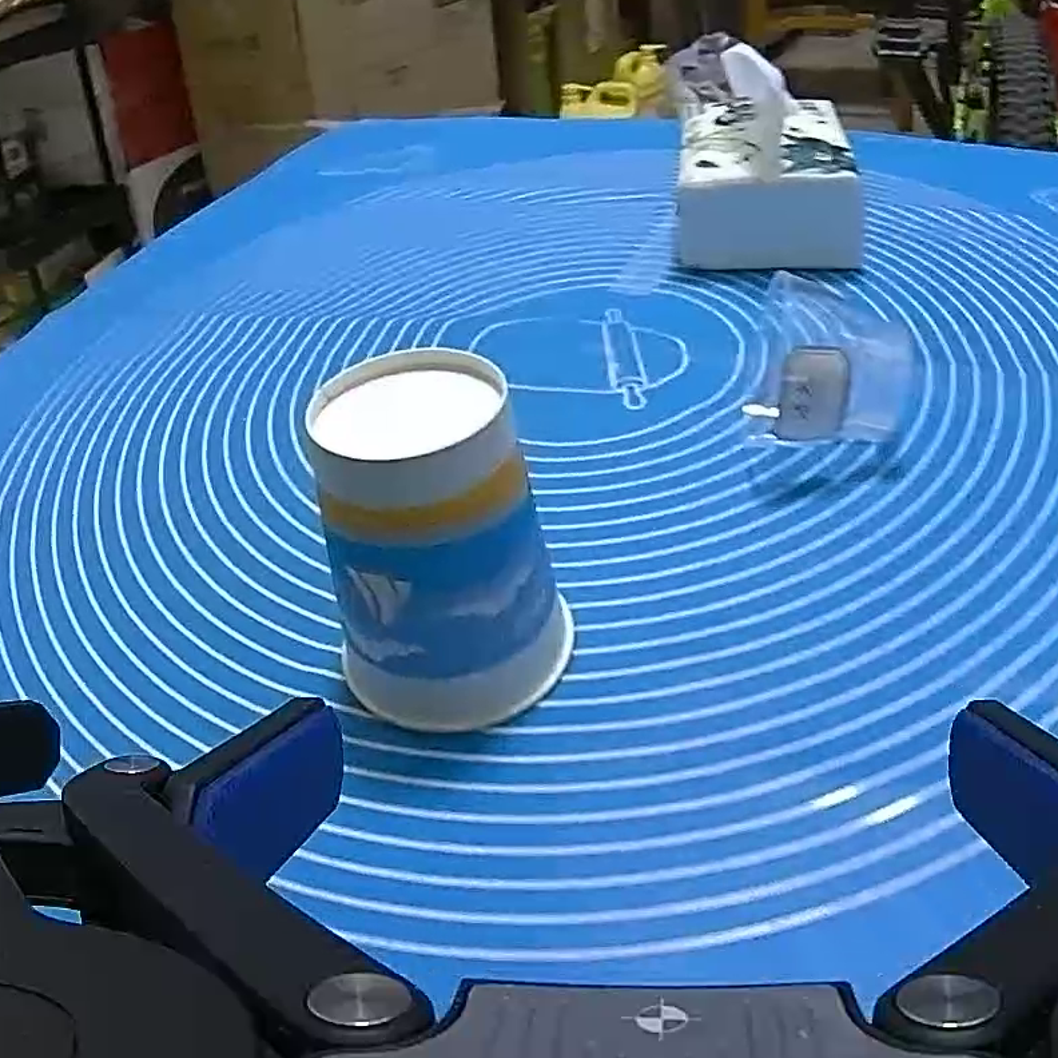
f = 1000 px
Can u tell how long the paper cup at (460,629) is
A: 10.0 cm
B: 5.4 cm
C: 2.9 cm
A
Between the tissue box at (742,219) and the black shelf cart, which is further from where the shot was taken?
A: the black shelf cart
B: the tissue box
A
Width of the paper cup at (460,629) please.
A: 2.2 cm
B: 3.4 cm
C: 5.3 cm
C
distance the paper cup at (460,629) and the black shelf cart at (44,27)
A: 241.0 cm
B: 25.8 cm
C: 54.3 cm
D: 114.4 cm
D
